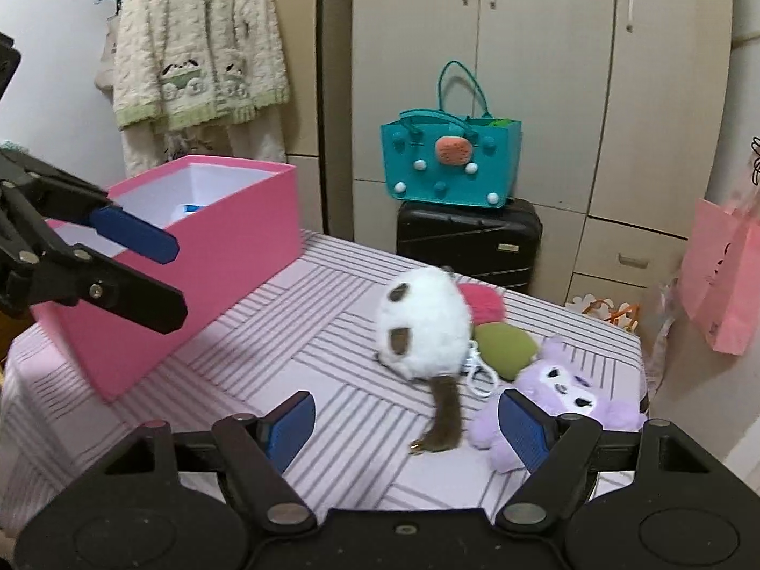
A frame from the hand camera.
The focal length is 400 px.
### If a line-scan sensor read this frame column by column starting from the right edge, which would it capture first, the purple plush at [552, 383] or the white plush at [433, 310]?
the purple plush

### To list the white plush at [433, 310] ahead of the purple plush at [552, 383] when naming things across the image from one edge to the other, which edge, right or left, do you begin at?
left

